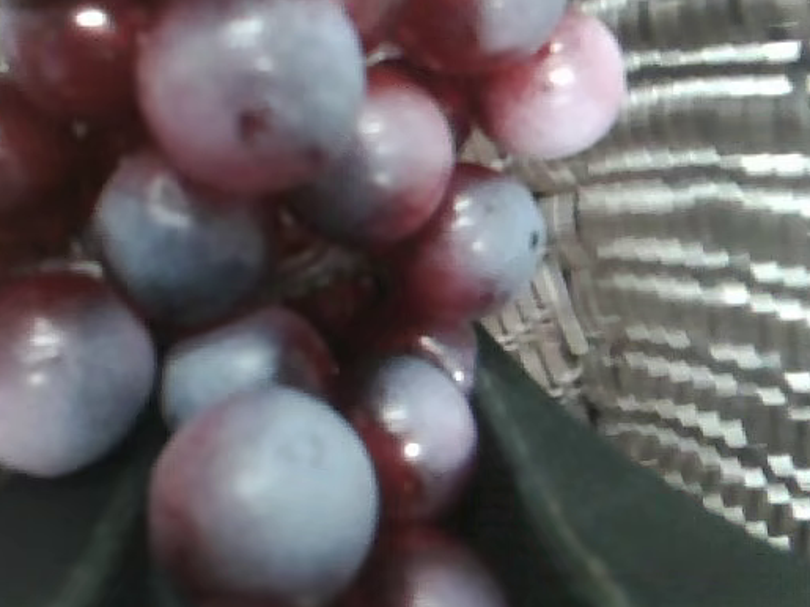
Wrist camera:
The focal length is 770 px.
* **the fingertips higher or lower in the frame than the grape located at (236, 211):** Lower.
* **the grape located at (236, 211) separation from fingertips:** 1.8in.
